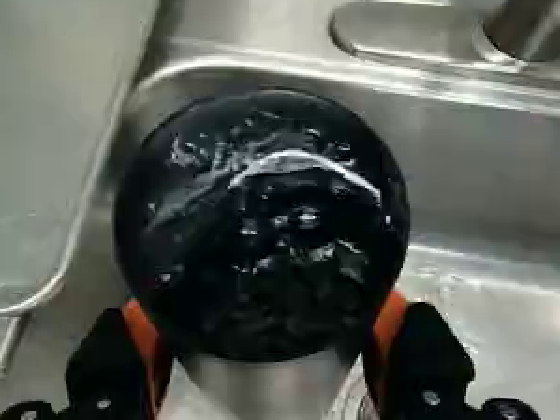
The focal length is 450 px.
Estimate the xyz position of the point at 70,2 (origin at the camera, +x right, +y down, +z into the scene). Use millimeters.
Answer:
(-157, -154, 324)

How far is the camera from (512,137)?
0.332 meters

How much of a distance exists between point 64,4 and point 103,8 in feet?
0.105

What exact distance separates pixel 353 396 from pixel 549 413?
0.184 m

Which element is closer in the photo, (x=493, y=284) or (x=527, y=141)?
(x=527, y=141)

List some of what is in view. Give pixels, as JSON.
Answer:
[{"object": "black cup", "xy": [263, 227]}]

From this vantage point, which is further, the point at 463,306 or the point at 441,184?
the point at 463,306

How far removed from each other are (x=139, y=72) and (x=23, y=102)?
0.077 metres

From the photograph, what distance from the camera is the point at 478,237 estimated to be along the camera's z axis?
453 millimetres

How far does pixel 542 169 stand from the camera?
355mm

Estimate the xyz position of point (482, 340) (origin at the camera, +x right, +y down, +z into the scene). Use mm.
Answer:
(199, 129, 452)

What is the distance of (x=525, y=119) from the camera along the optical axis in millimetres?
315

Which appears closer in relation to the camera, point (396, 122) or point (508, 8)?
point (508, 8)

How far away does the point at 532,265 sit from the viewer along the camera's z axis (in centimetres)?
47.3

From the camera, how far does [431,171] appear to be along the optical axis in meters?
0.380

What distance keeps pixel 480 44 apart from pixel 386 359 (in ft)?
0.843

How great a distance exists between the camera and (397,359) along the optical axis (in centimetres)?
13.6

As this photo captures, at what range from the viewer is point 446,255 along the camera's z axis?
0.472 metres
